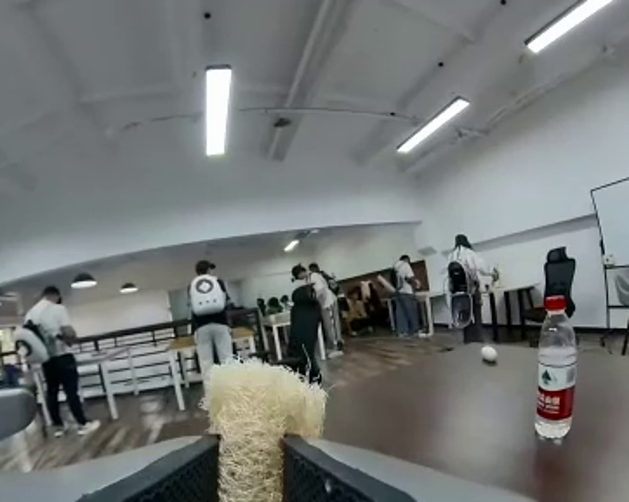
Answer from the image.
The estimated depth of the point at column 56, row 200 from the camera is 2.9 m.
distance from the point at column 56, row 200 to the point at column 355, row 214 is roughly 4.9 m
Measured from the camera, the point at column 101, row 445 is 1.3 m away.
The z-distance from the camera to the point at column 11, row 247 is 2.4 m.
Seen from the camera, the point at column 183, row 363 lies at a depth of 3.1 m.
